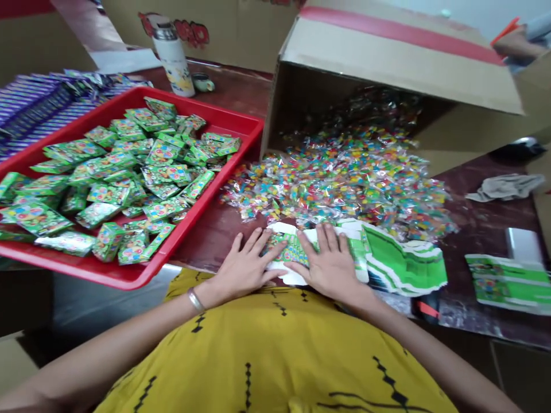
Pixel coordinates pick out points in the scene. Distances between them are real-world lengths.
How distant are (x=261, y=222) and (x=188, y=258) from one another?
0.539 ft

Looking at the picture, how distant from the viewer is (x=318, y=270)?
12.42 inches

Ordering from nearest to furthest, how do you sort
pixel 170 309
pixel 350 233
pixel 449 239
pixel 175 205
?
1. pixel 170 309
2. pixel 175 205
3. pixel 350 233
4. pixel 449 239

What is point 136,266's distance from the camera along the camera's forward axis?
0.302m

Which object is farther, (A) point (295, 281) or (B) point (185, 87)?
(B) point (185, 87)

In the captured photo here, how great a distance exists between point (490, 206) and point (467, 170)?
14.6 cm

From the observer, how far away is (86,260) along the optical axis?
0.290 m

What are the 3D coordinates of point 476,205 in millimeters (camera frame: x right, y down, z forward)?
(531, -3, 482)

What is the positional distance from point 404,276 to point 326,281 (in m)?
0.164

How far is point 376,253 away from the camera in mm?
352

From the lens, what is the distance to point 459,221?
45.6 cm

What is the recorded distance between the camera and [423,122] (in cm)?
38.6

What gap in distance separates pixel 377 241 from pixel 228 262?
0.296 m

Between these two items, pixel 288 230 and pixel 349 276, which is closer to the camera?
pixel 349 276

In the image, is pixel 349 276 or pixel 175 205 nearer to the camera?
pixel 349 276

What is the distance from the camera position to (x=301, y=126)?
19.89 inches

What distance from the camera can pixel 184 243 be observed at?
1.122 ft

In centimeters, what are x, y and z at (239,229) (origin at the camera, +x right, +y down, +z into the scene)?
(-7.6, 6.4, 37.4)

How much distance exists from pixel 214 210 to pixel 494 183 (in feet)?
2.372

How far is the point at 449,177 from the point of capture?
1.675ft

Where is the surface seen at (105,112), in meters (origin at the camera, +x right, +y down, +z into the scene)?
(-0.346, -0.254, 0.359)

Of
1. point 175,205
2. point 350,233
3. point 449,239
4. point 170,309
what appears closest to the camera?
point 170,309

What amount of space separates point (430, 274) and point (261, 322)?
35.4cm
